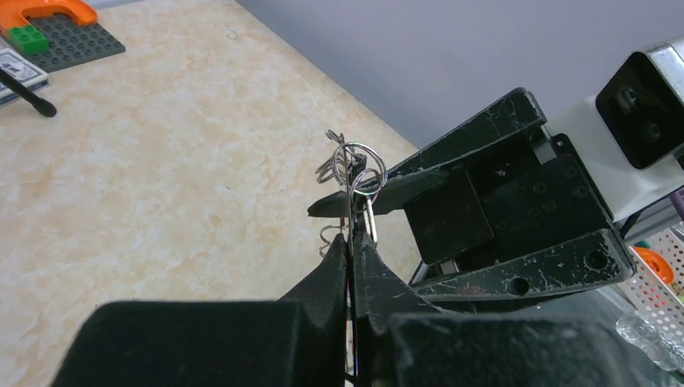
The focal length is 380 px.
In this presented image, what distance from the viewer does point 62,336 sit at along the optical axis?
385 millimetres

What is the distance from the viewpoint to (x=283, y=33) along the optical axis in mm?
889

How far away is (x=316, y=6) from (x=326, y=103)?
0.753 feet

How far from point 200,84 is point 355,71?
34.7cm

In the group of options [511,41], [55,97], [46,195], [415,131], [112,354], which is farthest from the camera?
[415,131]

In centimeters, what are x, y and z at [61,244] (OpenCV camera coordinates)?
(-31.7, 5.8, 43.0)

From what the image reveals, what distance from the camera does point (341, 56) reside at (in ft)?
2.767

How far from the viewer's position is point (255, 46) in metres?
0.774

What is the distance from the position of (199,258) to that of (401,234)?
0.327m

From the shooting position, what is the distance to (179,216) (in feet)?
1.657

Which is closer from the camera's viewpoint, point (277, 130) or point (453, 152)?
point (453, 152)

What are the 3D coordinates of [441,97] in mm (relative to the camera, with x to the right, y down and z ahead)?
(207, -199, 775)

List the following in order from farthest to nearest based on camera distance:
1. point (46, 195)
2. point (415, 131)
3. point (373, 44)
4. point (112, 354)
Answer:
point (415, 131) → point (373, 44) → point (46, 195) → point (112, 354)

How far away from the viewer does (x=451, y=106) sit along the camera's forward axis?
2.532 feet

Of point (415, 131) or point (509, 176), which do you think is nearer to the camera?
point (509, 176)

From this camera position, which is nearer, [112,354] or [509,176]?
[112,354]

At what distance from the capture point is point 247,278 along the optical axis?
0.493 metres

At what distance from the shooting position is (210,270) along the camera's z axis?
0.480 m

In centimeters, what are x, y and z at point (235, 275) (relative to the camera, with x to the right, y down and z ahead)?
(-13.8, 10.6, 49.0)

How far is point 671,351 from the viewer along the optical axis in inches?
26.53

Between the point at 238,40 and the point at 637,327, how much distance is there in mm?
957

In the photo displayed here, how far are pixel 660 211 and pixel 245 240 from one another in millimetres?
723

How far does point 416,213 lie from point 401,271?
394 mm
